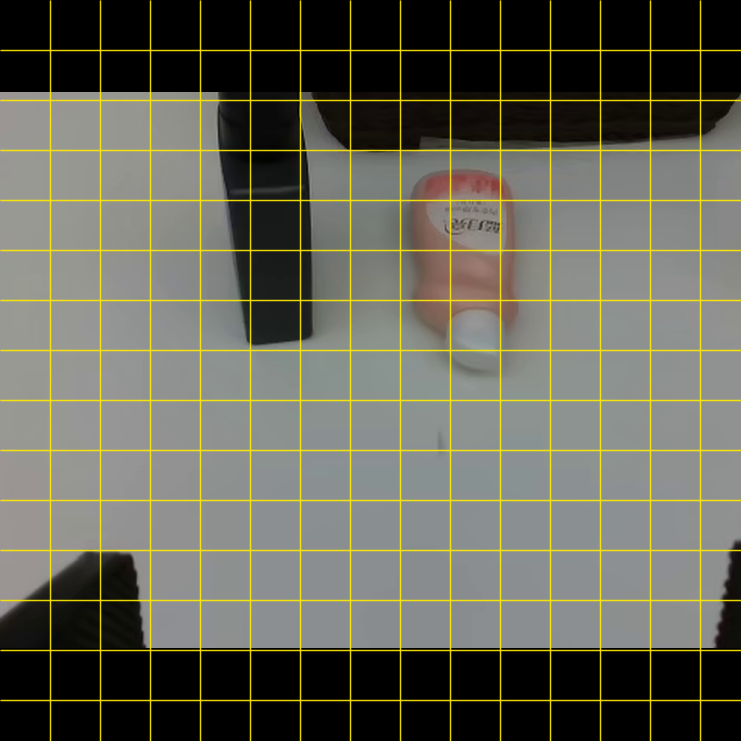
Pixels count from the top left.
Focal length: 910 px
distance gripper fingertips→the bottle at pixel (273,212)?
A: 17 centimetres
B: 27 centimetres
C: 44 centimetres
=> B
